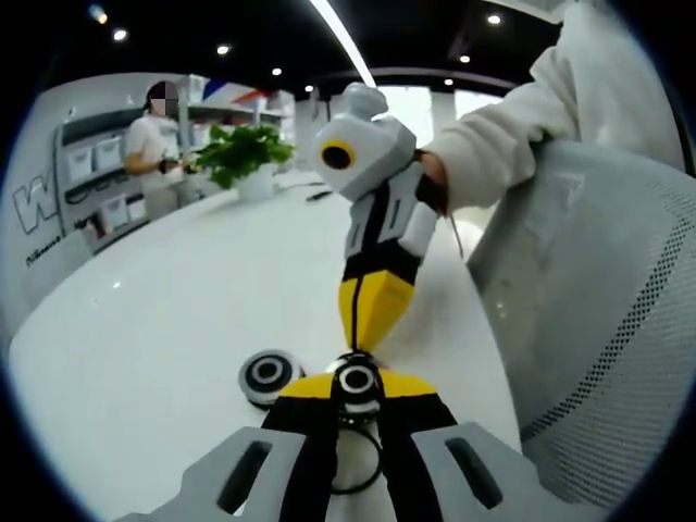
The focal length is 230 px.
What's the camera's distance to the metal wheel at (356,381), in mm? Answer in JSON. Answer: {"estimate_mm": 120}
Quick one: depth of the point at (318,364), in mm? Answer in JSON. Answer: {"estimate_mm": 155}
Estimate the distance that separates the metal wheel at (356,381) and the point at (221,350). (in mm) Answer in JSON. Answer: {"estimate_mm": 121}
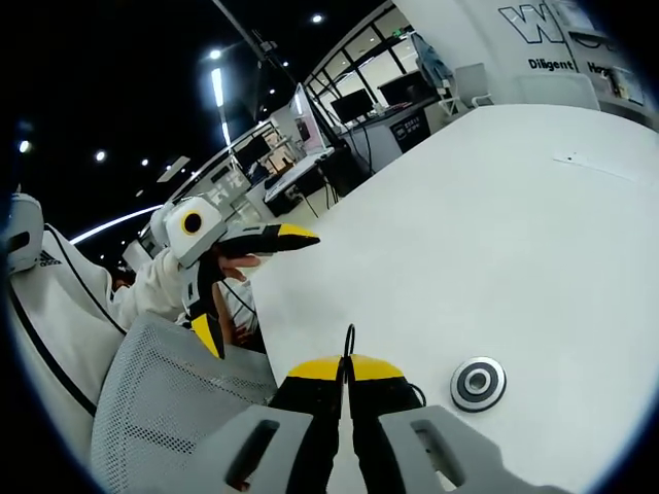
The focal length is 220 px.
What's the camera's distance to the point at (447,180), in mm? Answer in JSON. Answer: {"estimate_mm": 364}
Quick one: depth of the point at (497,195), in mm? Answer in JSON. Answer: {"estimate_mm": 259}
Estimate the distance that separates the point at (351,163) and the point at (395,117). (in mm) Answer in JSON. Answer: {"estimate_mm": 950}
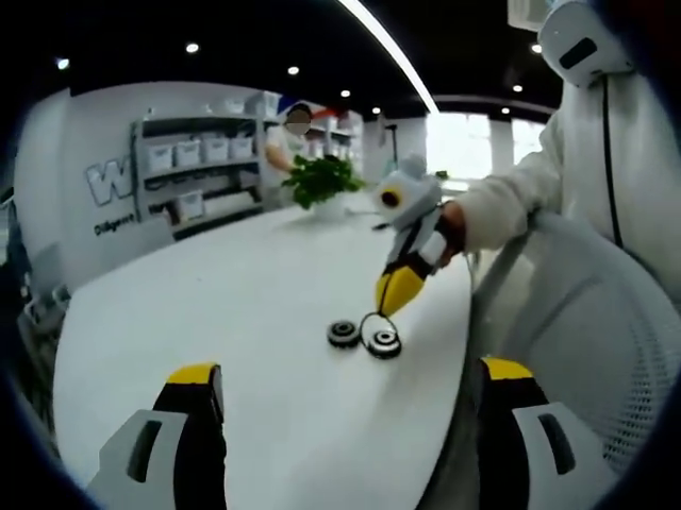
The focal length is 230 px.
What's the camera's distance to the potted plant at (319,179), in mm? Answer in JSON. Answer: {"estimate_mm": 882}
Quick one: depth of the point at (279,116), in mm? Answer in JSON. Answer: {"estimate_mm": 2951}
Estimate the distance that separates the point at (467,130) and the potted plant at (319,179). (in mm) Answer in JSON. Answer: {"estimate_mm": 5002}
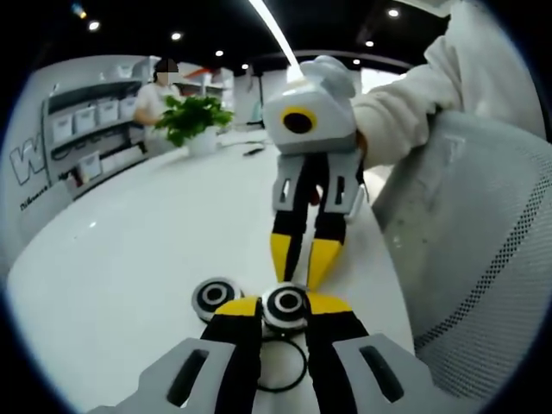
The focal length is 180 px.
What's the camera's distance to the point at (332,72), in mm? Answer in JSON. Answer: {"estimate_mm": 106}
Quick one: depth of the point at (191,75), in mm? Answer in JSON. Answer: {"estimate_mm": 2721}
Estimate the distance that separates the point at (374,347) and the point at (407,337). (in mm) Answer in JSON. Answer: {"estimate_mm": 90}
